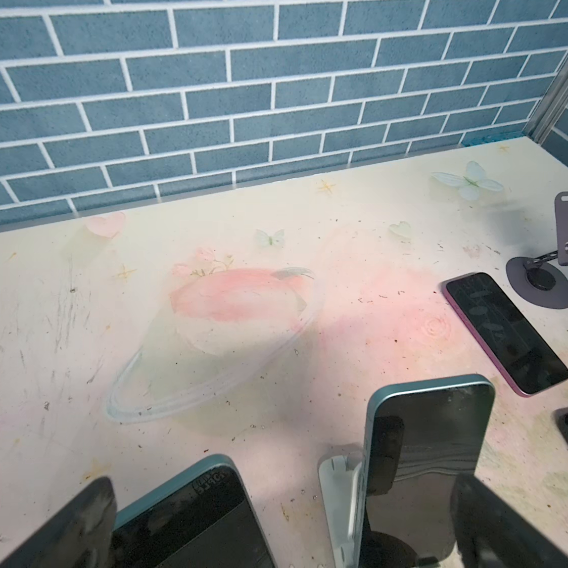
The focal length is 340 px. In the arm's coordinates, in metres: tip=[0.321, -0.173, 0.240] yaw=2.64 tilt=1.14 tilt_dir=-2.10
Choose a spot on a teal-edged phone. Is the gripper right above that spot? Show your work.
Teal-edged phone: pixel (426, 417)
Going straight down, the gripper lands at: (263, 532)
Error right in the picture ~ 0.085 m
Error up in the picture ~ 0.045 m
Picture right, in the arm's axes = (cos(yaw), sin(yaw)) = (cos(2.64), sin(2.64)) = (-0.877, 0.481)
Picture up, in the arm's axes = (-sin(yaw), cos(yaw)) = (-0.481, -0.877)
Move = error right * picture right + error up * picture up = 0.085 * (-0.877, 0.481) + 0.045 * (-0.481, -0.877) = (-0.096, 0.001) m
Target = tip + move = (0.321, -0.173) + (-0.096, 0.001) = (0.225, -0.172) m
Length of the move = sqrt((-0.096)**2 + 0.001**2) = 0.096 m
Lined up (within 0.02 m)? 0.096 >= 0.02, so no
